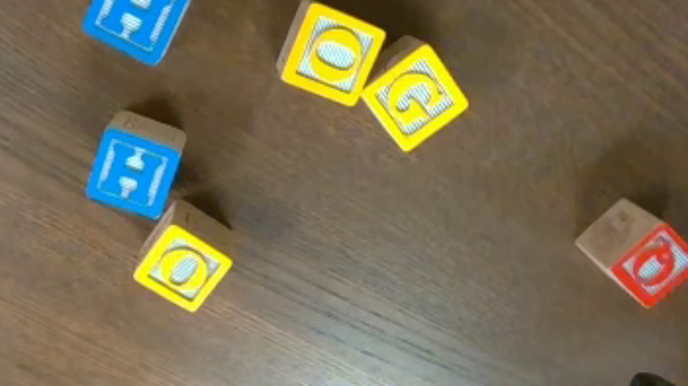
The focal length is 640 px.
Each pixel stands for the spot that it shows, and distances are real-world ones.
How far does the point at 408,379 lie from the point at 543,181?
118 millimetres

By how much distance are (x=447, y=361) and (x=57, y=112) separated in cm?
22.0

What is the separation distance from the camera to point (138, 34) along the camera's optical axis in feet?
0.72

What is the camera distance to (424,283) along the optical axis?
0.31m

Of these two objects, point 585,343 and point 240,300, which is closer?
point 240,300

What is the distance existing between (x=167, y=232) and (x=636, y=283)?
200 mm

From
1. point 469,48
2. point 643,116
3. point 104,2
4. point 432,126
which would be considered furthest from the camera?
point 643,116

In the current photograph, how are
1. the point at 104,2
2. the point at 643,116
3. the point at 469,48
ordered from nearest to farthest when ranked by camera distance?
the point at 104,2, the point at 469,48, the point at 643,116

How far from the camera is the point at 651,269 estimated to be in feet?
0.94

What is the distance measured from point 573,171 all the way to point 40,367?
10.54 inches

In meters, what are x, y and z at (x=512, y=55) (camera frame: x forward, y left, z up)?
(0.277, -0.069, 0.057)

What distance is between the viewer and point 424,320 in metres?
0.32

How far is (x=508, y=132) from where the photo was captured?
0.948 feet

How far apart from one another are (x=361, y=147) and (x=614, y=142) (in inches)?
4.45

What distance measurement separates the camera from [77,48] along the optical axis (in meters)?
0.25

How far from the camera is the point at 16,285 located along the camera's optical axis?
278 mm

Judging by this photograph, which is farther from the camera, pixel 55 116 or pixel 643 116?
pixel 643 116

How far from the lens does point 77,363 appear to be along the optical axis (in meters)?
0.30

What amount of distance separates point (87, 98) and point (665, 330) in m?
0.30

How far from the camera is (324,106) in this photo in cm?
27.2

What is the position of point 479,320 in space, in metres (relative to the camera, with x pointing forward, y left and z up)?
(0.320, -0.065, -0.062)

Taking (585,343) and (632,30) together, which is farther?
(585,343)

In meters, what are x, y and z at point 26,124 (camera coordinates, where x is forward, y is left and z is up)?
(0.254, 0.134, 0.029)
